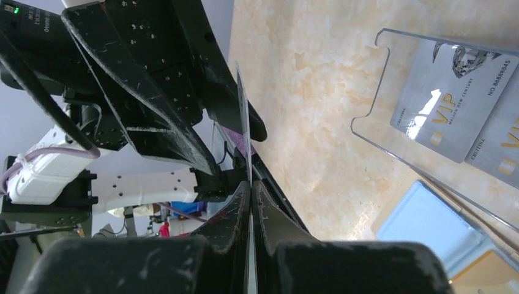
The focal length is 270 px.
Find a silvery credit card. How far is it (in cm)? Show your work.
Position in the image: (458, 78)
Endpoints: (422, 145), (471, 48)
Size in the image = sqrt((471 - 422)^2 + (145 - 48)^2) = 109 px
True size: about 8.9 cm
Depth = focal length * true size / size in the image = 270 * 8.9 / 109 = 22.0 cm
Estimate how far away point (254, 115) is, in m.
0.163
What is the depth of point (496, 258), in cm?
21.0
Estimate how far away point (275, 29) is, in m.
0.481
